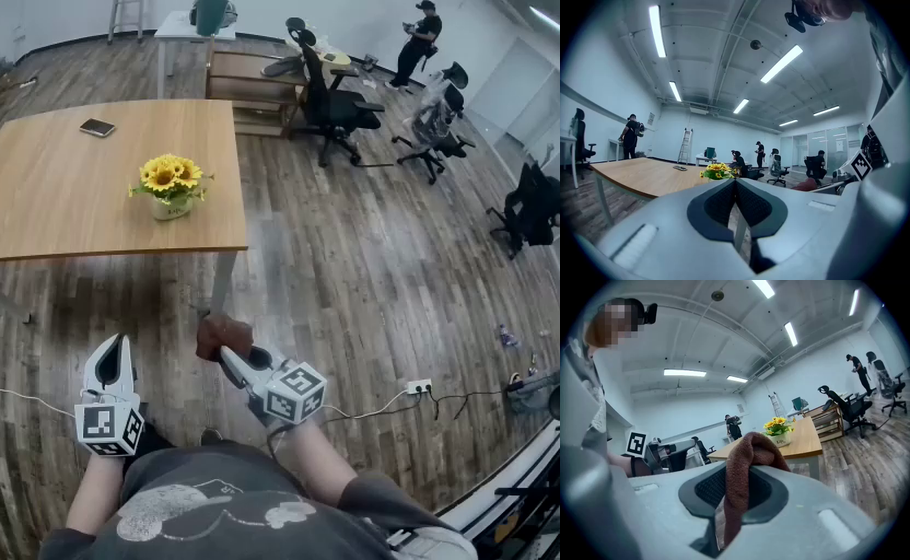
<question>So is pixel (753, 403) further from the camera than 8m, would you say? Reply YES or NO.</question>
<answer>NO</answer>
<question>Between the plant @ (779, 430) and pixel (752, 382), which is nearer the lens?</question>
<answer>The plant @ (779, 430)</answer>
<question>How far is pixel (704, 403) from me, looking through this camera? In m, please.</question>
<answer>3.58m</answer>
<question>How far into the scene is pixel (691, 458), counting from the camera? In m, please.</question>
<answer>2.43m</answer>
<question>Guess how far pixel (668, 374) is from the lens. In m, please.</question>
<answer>1.65m</answer>
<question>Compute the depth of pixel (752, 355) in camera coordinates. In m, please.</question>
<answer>3.02m</answer>
